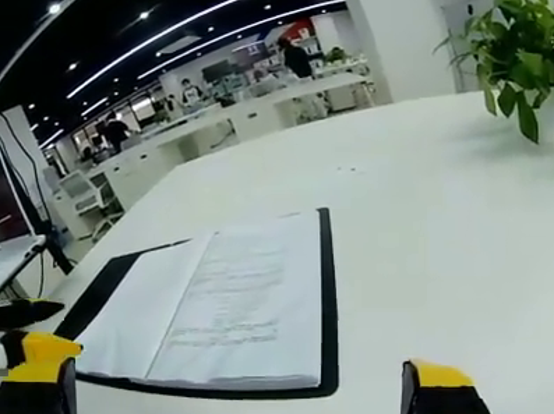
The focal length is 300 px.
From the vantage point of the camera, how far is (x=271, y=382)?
0.222 meters

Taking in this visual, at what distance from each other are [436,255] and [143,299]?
41.3 centimetres

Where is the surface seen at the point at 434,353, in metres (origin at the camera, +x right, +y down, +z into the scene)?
(0.141, 0.119, 0.205)

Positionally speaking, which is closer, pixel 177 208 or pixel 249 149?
pixel 177 208

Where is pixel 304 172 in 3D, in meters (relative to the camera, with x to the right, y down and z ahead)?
(0.064, -0.079, 0.665)

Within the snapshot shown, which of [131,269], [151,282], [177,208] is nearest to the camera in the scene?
[151,282]

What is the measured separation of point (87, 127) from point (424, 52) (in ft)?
19.534

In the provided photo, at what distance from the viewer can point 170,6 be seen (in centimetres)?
379.2

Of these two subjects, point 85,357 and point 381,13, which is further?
point 381,13

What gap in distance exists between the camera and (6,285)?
39.5 centimetres

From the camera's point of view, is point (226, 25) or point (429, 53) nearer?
point (429, 53)

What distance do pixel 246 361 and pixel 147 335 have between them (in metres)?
0.154

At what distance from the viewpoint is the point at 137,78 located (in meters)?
5.396

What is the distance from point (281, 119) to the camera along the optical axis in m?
2.524

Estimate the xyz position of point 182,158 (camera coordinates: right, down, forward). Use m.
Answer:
(-1.008, -0.543, 3.042)

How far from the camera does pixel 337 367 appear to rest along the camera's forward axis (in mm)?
227

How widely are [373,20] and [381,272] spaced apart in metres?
2.705

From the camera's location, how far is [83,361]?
299 mm

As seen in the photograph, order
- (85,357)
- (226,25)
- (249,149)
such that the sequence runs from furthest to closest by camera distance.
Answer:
(226,25)
(249,149)
(85,357)

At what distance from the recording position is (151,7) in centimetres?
354.4

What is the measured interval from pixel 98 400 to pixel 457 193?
0.572m

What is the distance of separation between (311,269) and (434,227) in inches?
6.91

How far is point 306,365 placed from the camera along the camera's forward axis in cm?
22.6
